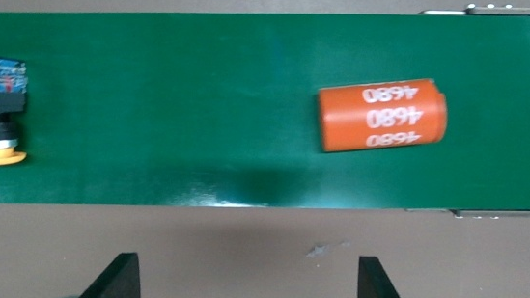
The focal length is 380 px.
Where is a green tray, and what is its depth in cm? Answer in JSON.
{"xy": [163, 109], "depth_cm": 28.4}
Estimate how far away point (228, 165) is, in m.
0.287
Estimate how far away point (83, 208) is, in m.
0.371
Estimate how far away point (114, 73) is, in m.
0.282
